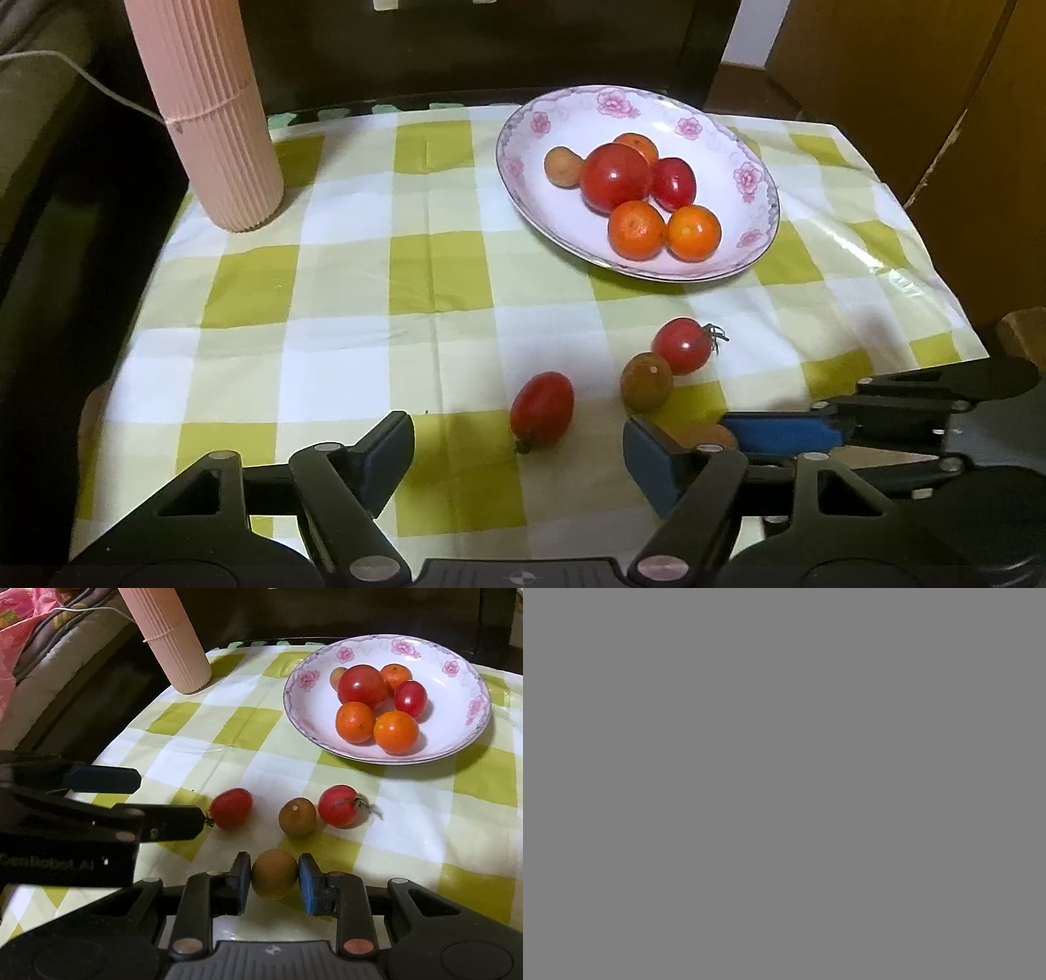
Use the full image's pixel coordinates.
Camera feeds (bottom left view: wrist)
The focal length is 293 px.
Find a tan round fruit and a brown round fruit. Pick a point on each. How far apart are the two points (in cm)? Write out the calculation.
Tan round fruit: at (274, 874), depth ≈ 13.3 cm
Brown round fruit: at (297, 817), depth ≈ 18.9 cm
Gap in the image plane ≈ 2.7 cm
Depth gap = 18.9 - 13.3 = 5.6 cm
Distance = √(gap in the image plane² + depth gap²) = √(2.7² + 5.6²) = 6.2 cm
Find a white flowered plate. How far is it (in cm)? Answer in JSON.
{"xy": [465, 740], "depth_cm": 16.5}
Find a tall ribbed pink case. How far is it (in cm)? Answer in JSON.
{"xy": [165, 627], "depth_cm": 27.5}
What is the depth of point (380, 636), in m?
0.264
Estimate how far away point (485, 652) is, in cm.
26.8
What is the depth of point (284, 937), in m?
0.165
